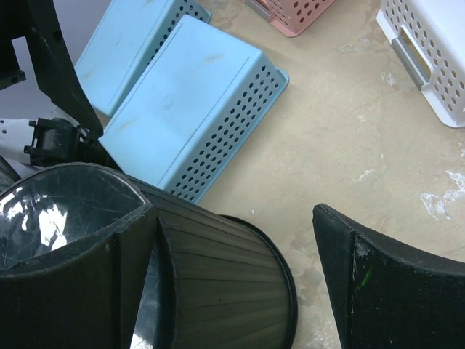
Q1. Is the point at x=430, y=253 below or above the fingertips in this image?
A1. below

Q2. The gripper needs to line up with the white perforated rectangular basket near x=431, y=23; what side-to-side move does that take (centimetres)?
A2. right: 20.2

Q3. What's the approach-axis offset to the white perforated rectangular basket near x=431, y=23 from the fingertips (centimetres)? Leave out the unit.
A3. 22.5

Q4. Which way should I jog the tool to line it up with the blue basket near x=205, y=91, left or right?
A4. left

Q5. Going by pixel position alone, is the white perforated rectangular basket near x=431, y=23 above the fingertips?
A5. yes

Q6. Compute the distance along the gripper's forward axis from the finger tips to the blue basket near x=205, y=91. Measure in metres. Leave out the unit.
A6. 0.274

